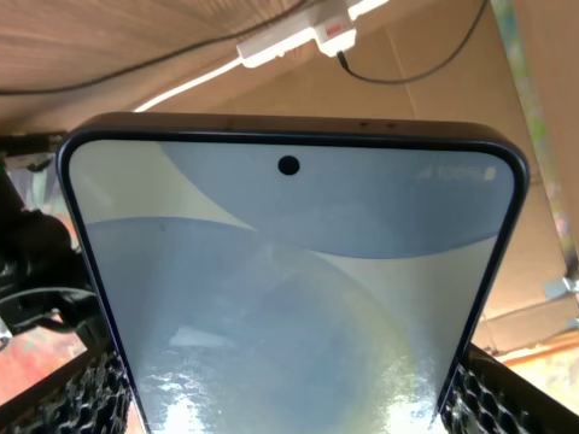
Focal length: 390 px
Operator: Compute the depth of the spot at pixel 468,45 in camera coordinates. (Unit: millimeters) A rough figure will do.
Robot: 842 millimeters
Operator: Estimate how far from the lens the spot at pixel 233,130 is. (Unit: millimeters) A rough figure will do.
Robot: 61 millimeters
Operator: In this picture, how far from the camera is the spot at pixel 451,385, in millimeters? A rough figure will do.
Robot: 88 millimeters
